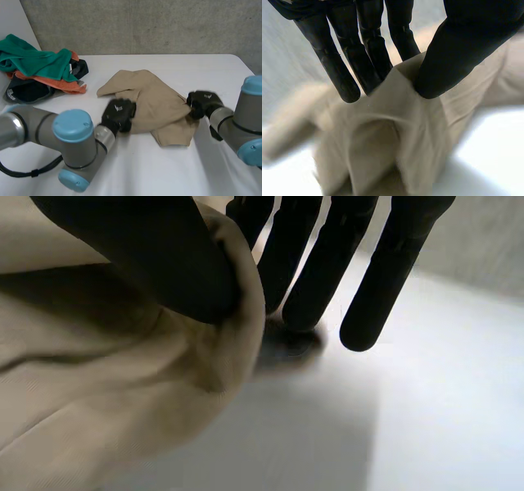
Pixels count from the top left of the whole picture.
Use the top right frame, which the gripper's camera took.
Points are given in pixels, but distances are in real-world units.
(1) distance the spot at pixel (275,29) and the spot at pixel (272,67)
Solution: 126 mm
(2) From this vantage point, how far off is the spot at pixel (273,49)?
Solution: 530 mm
(3) At what distance from the camera does the spot at pixel (275,29) appear?
Solution: 528 mm
